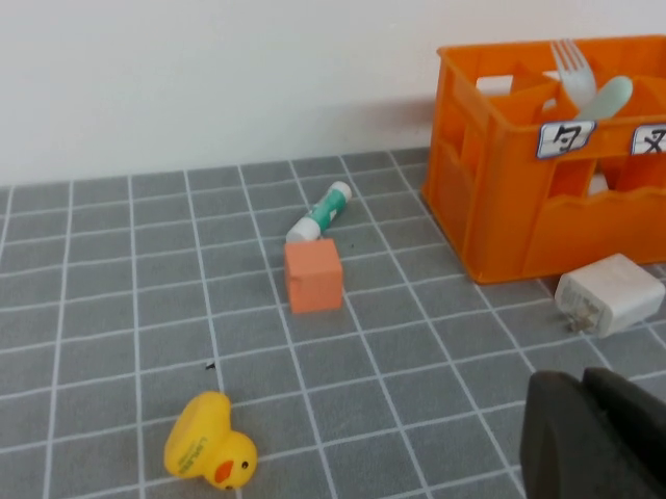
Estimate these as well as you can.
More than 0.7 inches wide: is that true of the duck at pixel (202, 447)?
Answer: yes
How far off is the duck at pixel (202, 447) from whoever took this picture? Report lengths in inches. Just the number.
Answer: 12.6
